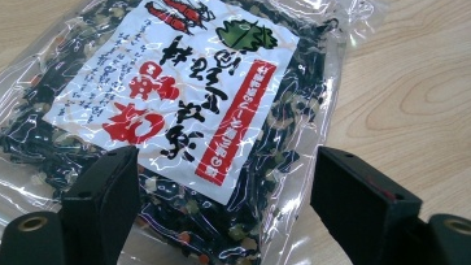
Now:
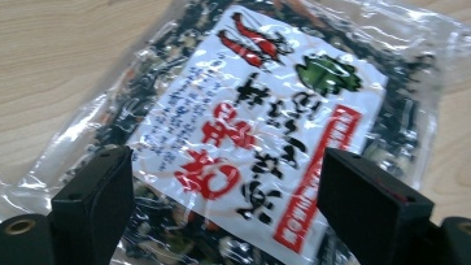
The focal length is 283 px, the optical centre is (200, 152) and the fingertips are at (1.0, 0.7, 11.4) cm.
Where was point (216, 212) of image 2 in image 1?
[141, 155]
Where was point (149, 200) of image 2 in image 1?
[77, 149]
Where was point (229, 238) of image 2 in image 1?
[154, 177]
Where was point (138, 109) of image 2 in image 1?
[66, 70]
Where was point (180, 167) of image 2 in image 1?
[108, 119]
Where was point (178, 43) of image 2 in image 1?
[107, 13]
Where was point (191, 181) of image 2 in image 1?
[118, 130]
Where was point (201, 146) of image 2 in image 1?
[128, 99]
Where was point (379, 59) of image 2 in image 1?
[293, 24]
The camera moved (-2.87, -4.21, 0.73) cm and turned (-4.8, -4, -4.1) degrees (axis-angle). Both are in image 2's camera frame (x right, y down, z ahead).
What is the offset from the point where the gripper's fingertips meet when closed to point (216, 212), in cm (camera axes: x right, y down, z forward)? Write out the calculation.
In image 1: (141, 155)
Lens distortion: small
Corrected for the turn = (141, 155) rotated by (4.8, 4, 4.1) degrees = (162, 128)
Disparity in y = 128 - 212 = -84 px
Pixels from centre = 128 - 152 = -24 px
Depth = (focal length × move down - pixels from centre × move ahead) / disparity = (283 × (-4.21) - (-24) × 0.73) / (-84) = (-1191.43 - (-17.52)) / (-84) = -1173.91 / (-84) = 14.0 cm
Right of the camera = (x - centre x) × depth / focal length = (216 - 200) × 14.0 / 283 = 0.8 cm
Down from the camera = (y - centre y) × depth / focal length = (212 - 152) × 14.0 / 283 = 3.0 cm
Offset = (right, down, depth) - fingertips = (0.8, 3.0, 14.0) - (1.0, 0.7, 11.4) = (-0.2, 2.3, 2.6) cm
Is that point where the fingertips would close? no
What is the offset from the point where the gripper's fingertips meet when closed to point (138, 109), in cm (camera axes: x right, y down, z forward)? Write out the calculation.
In image 1: (66, 70)
Lens distortion: small
Corrected for the turn = (66, 70) rotated by (4.8, 4, 4.1) degrees = (93, 38)
Disparity in y = 38 - 109 = -71 px
Pixels from centre = 38 - 152 = -114 px
Depth = (focal length × move down - pixels from centre × move ahead) / disparity = (283 × (-4.21) - (-114) × 0.73) / (-71) = (-1191.43 - (-83.22)) / (-71) = -1108.21 / (-71) = 15.6 cm
Right of the camera = (x - centre x) × depth / focal length = (138 - 200) × 15.6 / 283 = -3.4 cm
Down from the camera = (y - centre y) × depth / focal length = (109 - 152) × 15.6 / 283 = -2.4 cm
Offset = (right, down, depth) - fingertips = (-3.4, -2.4, 15.6) - (1.0, 0.7, 11.4) = (-4.4, -3.1, 4.2) cm
Is that point where the fingertips would close? no
